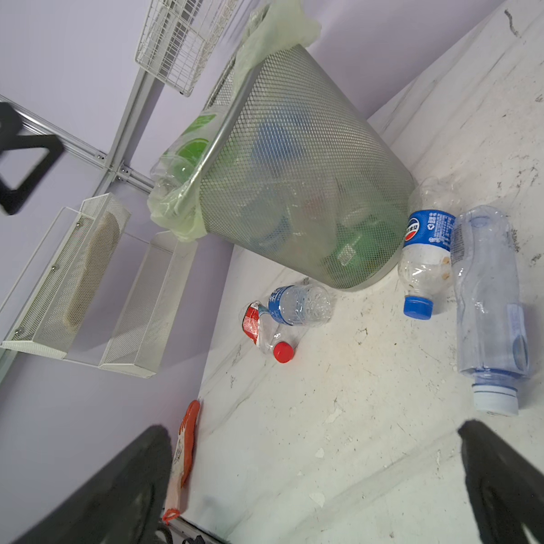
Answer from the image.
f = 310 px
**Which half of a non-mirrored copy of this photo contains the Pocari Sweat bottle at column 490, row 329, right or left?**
Right

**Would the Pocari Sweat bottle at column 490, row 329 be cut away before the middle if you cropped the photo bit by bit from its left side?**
No

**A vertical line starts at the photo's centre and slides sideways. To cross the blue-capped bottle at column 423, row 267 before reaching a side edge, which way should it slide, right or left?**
Right

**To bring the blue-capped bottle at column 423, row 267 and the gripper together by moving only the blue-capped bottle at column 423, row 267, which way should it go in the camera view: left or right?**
Left

